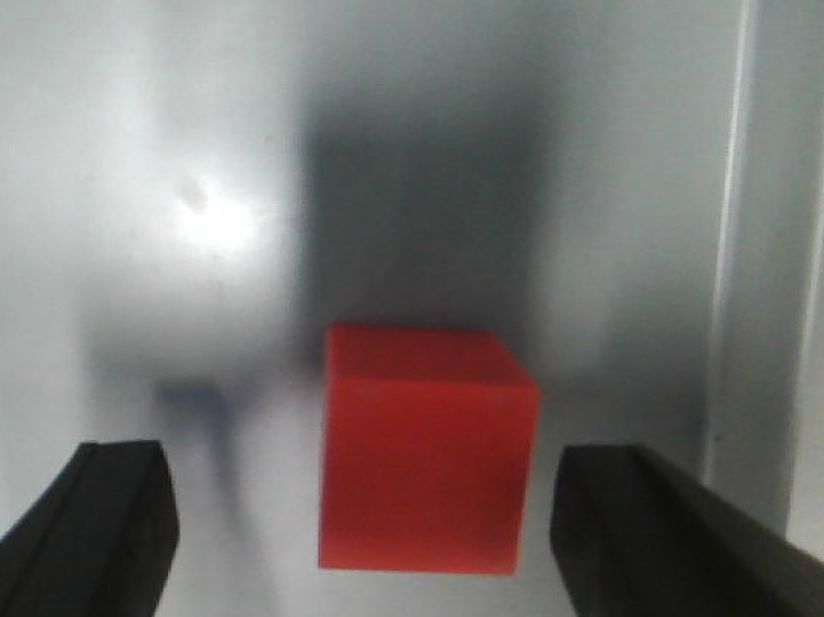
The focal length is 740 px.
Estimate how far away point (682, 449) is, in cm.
16.0
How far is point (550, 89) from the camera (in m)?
0.14
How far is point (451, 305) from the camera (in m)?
0.15
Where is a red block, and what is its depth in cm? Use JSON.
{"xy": [430, 407], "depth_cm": 12.1}
